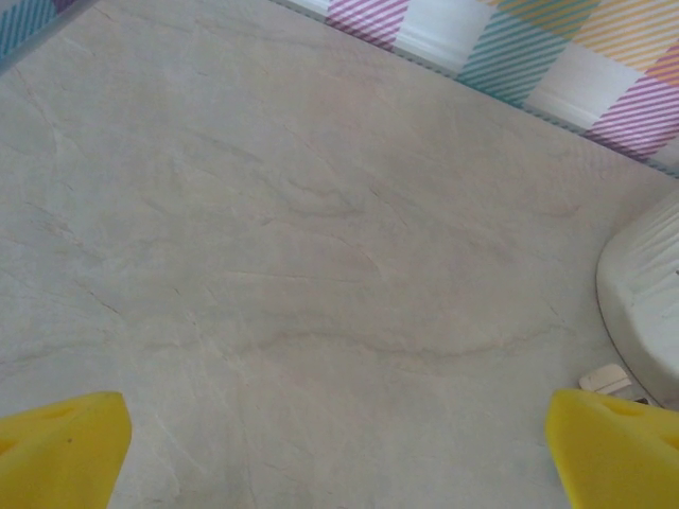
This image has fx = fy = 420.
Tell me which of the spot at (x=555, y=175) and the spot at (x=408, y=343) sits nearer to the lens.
the spot at (x=408, y=343)
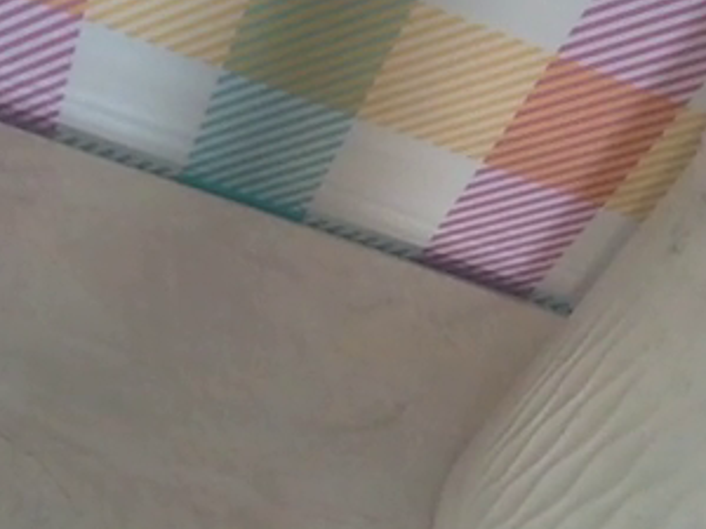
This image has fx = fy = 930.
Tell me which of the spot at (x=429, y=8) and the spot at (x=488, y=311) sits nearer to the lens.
the spot at (x=429, y=8)
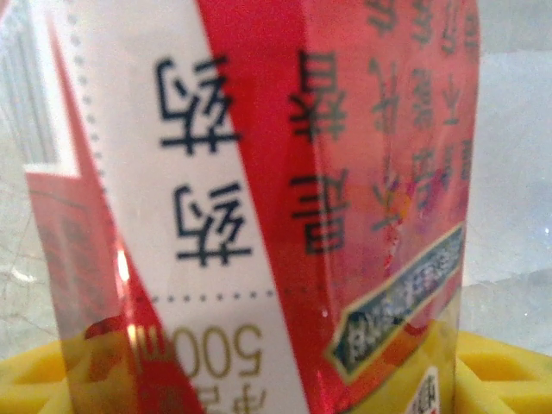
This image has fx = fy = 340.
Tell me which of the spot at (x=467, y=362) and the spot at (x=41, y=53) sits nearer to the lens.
the spot at (x=41, y=53)
